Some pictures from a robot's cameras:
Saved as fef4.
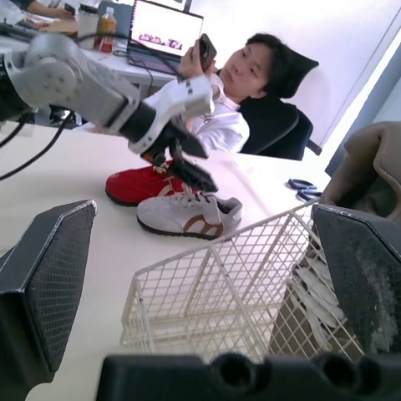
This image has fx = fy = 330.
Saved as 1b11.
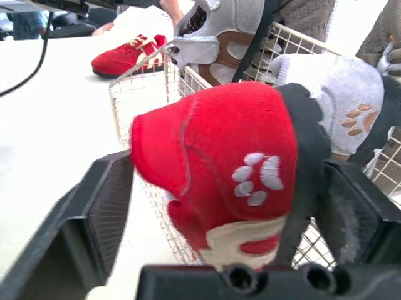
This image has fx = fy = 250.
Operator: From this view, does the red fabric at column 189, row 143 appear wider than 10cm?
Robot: No
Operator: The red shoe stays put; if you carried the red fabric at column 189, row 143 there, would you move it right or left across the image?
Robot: Left
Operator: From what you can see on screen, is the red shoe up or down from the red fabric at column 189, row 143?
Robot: Up
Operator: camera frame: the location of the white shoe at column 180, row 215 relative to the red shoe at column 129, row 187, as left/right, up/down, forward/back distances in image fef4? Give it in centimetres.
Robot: 8.4cm to the right / 4.3cm down / 3.5cm back
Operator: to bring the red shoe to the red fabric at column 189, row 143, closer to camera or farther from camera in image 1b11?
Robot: Closer
